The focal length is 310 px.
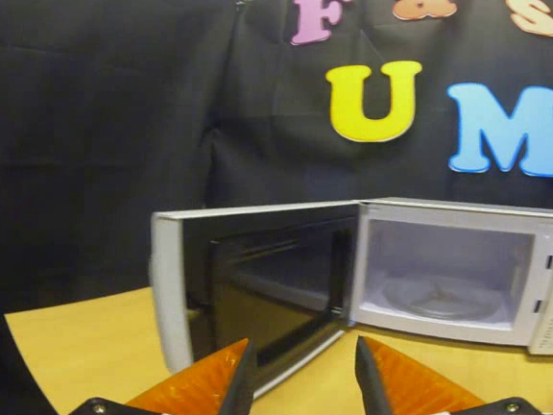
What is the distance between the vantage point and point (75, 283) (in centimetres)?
82.3

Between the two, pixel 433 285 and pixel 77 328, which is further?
pixel 433 285

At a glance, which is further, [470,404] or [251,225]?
[251,225]

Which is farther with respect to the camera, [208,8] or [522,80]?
[208,8]

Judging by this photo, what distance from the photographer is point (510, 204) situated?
662 millimetres

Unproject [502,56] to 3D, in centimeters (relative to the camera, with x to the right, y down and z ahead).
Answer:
(66.4, -54.5, 66.3)

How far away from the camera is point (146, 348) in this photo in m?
0.406

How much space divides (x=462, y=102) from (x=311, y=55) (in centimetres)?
58.5

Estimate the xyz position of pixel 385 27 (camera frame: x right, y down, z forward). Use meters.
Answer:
(0.359, -0.733, 0.886)

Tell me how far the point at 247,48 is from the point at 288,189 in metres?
0.738

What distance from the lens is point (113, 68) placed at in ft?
2.835

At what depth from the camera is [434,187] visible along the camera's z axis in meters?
0.788

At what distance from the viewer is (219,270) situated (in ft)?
0.796

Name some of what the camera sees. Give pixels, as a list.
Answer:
- microwave [453, 274]

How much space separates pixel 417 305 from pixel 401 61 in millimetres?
842

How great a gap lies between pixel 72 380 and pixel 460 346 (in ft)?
1.819

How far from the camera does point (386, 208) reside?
16.85 inches

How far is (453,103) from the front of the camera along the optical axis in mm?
758
